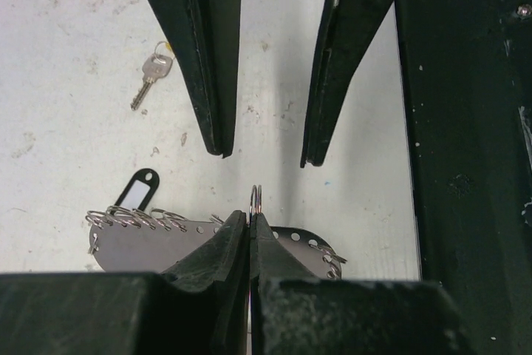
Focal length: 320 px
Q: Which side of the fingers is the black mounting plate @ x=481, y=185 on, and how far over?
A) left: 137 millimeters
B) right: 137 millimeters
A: B
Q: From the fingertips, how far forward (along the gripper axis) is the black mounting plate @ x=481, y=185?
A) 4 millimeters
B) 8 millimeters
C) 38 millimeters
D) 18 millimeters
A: C
